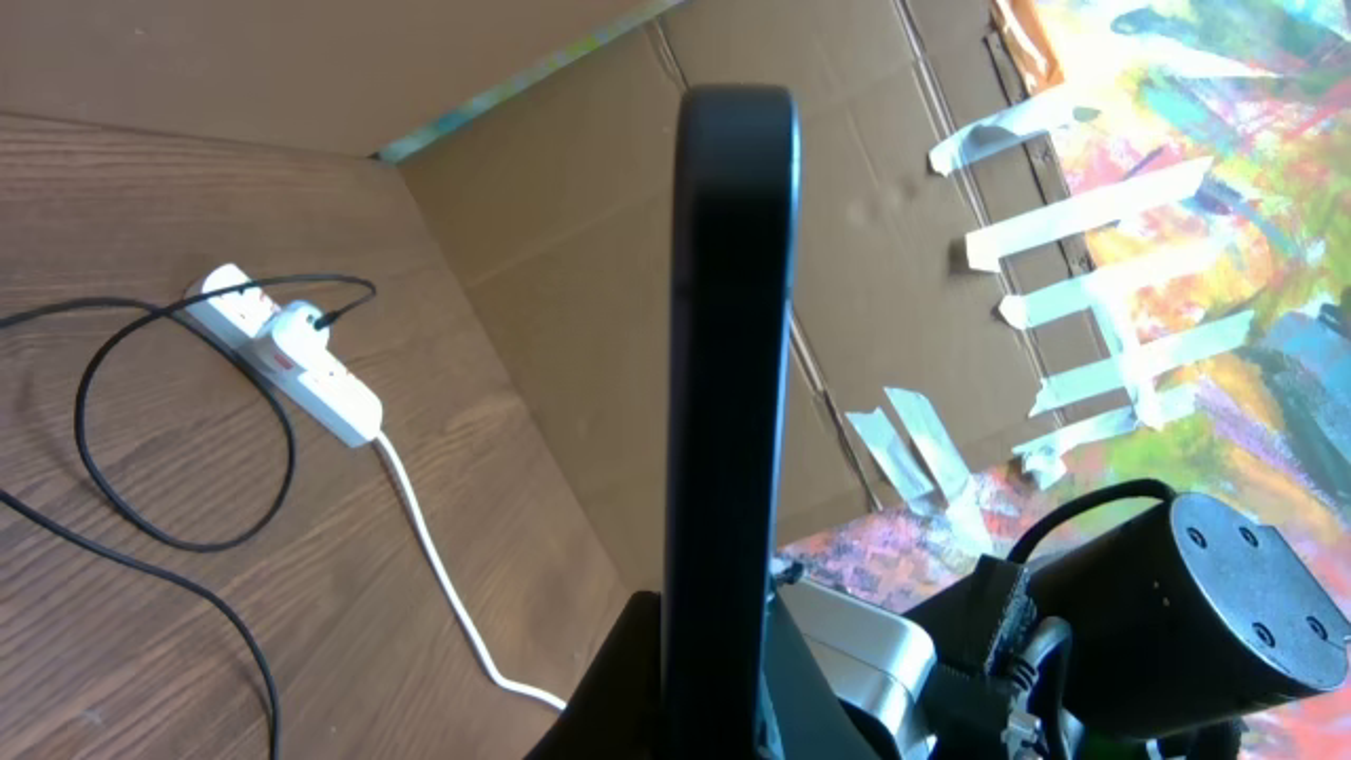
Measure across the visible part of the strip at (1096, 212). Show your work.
True size ≈ 33.2 cm
Edges: (966, 257), (1204, 175)
Size in the image = sqrt((1204 - 966)^2 + (257 - 175)^2) = 252 px
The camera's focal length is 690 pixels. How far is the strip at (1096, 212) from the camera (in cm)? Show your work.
Depth = focal length * true size / size in the image = 690 * 33.2 / 252 = 90.9 cm
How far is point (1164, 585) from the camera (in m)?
0.182
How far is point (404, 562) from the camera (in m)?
0.687
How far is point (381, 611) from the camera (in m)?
0.629
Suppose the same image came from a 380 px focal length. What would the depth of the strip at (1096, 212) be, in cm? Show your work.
Depth = focal length * true size / size in the image = 380 * 33.2 / 252 = 50.1 cm
